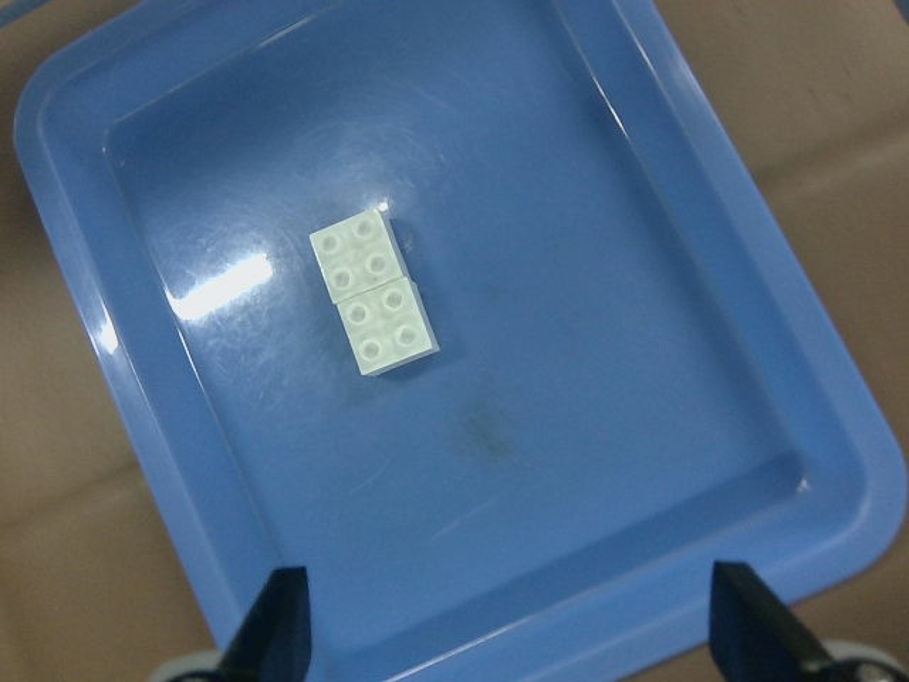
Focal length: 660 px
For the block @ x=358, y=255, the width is 3.4 centimeters.
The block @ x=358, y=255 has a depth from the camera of 27.6 centimeters.
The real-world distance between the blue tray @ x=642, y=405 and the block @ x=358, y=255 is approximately 13.3 centimeters.
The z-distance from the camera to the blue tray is 27.3 centimeters.
